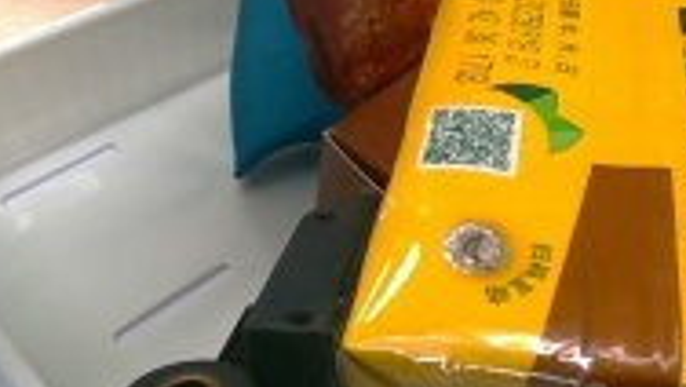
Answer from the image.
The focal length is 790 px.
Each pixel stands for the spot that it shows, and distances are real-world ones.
Measured point to point, point (333, 308) and point (505, 257) are 1.8 centimetres apart.
In camera coordinates, point (625, 308) has a depth of 7.2 centimetres.
In this image, the depth of point (333, 308) is roughly 8.0 centimetres.
The distance from the camera to point (38, 195) is 23.7 centimetres.
Measured in 3D, the distance from point (578, 180) to point (38, 195) is 18.9 centimetres.
Point (505, 257) has a depth from the camera of 7.7 centimetres.
The Euclidean distance from point (625, 308) to point (133, 144) measures 20.1 centimetres.
Of point (133, 144) and point (96, 330), the lower depth value goes to point (96, 330).
